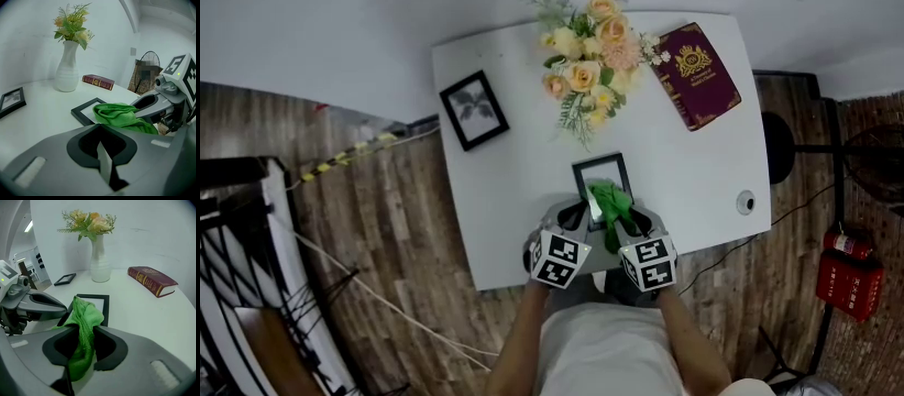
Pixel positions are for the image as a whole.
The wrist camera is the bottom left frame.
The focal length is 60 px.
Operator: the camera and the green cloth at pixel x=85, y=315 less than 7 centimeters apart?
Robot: no
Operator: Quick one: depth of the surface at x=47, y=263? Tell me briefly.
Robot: Roughly 49.8 centimeters.
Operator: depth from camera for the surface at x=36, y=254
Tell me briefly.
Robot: It's 197.6 centimeters away.
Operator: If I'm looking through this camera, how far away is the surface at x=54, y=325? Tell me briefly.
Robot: The surface at x=54, y=325 sits about 12.7 centimeters away.
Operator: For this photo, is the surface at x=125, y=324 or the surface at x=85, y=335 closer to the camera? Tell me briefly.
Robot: The surface at x=85, y=335 is nearer the lens.
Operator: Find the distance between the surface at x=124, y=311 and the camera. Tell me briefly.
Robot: That's 15.7 centimeters.
